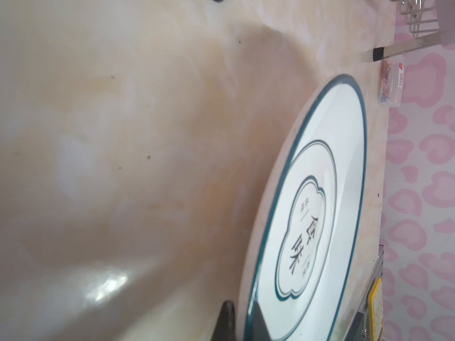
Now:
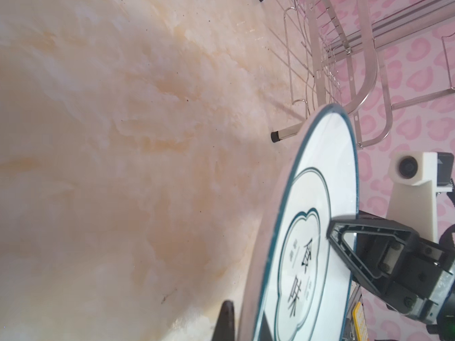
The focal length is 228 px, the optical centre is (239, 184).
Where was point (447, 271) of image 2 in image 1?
out of view
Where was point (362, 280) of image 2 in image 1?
moved
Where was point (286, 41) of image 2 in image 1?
out of view
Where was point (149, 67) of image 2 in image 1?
out of view
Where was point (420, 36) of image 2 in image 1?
out of view
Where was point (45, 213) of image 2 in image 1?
out of view
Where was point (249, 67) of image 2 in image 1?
out of view
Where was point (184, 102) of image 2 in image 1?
out of view
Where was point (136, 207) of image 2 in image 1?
out of view
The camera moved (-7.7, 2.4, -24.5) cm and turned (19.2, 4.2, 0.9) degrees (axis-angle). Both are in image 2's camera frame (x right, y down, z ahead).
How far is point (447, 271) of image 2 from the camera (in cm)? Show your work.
Match in image 1: out of view, so can't triangulate
Depth by eye ~ 19.0 cm
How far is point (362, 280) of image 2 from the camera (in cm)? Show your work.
Match in image 1: it moved, so can't triangulate
Depth by eye ~ 21.5 cm
